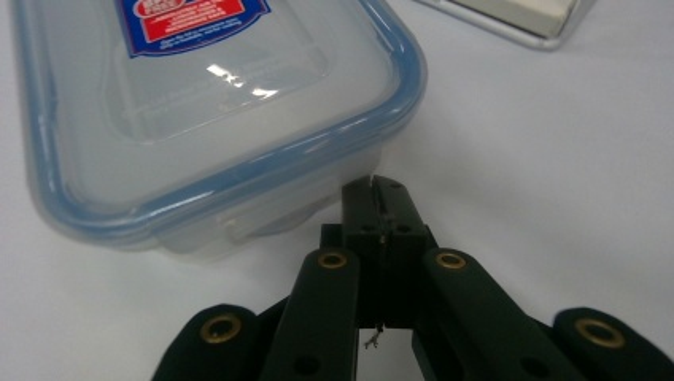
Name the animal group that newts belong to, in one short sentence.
Newts are amphibians.

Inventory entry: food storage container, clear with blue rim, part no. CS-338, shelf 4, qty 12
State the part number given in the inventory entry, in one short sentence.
The part number is CS-338.

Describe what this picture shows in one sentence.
A black gripper with closed jaws is next to a clear plastic container with a blue rim on a white surface, with part of another object at the top edge.

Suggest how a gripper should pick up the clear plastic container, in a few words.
Grip its rim gently from the side.

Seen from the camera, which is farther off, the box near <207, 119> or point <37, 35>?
Point <37, 35>.

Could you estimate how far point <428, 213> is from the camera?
12.1 cm.

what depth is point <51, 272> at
11.6 cm.

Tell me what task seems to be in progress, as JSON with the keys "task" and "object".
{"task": "reaching for or handling a container", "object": "clear plastic container with a blue rim"}

